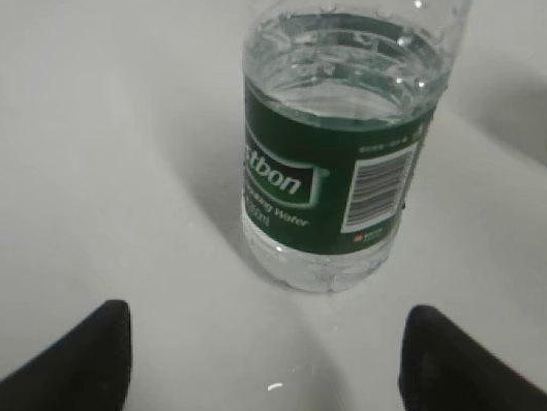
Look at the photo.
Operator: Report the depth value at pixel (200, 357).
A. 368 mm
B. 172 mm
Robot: B
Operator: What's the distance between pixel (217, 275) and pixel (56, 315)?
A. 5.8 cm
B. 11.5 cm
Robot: A
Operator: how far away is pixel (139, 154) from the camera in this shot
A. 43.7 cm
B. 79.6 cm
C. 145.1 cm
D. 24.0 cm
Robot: D
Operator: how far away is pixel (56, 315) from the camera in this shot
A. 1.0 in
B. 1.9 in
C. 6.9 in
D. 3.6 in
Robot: C
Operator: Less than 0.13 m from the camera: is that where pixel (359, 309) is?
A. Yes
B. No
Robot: B
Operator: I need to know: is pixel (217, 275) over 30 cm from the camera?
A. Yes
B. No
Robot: B
